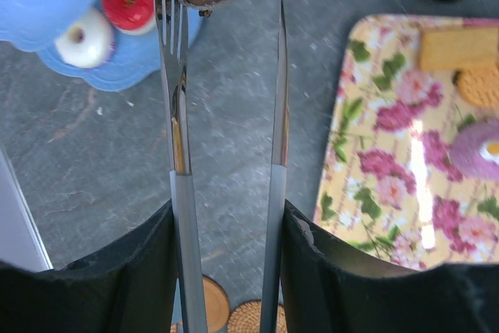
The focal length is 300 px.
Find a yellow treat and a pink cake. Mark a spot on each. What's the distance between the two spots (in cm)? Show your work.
Yellow treat: pixel (456, 48), depth ≈ 25.7 cm
Pink cake: pixel (486, 131), depth ≈ 26.0 cm
Gap in the image plane ≈ 7.7 cm
Depth gap = 26.0 - 25.7 = 0.3 cm
Straight-line distance = √(gap in the image plane² + depth gap²) = √(7.7² + 0.3²) = 7.7 cm
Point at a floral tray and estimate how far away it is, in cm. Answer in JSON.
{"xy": [423, 216], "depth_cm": 30.9}
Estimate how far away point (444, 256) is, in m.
0.313
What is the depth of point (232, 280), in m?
0.393
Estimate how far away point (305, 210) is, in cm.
34.6
